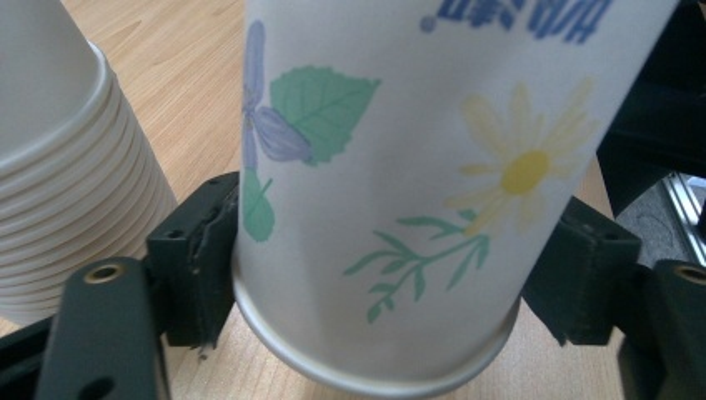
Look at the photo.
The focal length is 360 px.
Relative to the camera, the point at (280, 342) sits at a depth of 7.0cm.
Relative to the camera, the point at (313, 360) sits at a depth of 6.8cm.
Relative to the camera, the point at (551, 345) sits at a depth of 16.3cm.
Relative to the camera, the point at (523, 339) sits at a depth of 16.3cm.
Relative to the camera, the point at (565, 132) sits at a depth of 4.5cm.
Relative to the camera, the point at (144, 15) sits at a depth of 32.0cm.
